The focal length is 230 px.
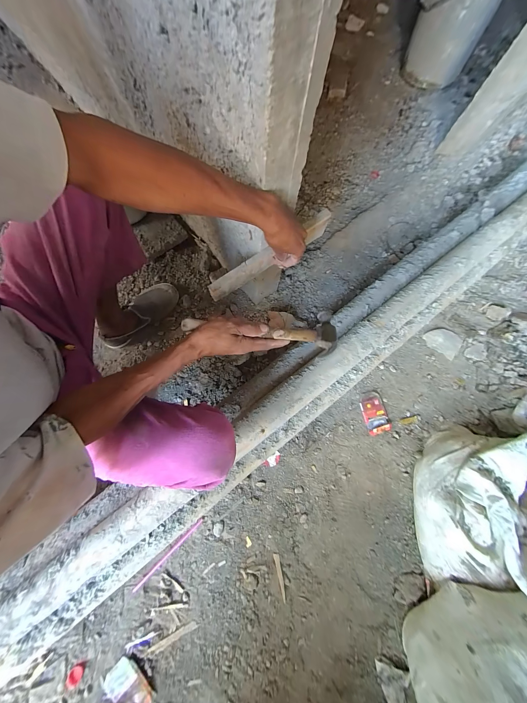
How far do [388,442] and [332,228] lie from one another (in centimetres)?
80.5

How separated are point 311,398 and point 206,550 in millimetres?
527

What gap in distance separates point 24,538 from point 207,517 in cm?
52.2

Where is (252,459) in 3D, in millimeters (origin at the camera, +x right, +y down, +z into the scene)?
(-28, 268, 571)

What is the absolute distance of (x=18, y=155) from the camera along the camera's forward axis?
0.188 meters

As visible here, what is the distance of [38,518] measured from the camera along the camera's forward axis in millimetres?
256

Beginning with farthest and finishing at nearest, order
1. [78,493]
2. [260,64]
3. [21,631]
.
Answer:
1. [21,631]
2. [78,493]
3. [260,64]

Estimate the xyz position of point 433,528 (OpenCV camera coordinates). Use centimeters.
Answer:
(45.2, 47.1, 61.3)

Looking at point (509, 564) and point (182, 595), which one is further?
point (182, 595)

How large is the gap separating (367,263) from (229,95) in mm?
739

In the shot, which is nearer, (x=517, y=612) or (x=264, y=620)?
(x=517, y=612)

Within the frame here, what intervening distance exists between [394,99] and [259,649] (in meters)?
2.057

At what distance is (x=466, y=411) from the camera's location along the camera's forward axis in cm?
76.8

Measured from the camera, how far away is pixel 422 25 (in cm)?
96.2

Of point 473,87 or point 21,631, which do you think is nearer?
point 21,631

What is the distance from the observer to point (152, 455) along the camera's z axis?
34.5cm

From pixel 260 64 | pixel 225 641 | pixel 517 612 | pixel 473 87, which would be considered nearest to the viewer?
pixel 260 64

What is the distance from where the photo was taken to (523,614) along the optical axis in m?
0.493

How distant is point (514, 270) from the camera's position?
2.991 feet

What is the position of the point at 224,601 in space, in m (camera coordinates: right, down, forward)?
(-0.104, 0.667, 0.617)

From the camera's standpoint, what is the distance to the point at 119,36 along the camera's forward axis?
0.389 meters

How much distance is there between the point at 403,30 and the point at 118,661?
8.781ft

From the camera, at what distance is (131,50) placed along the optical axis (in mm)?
392
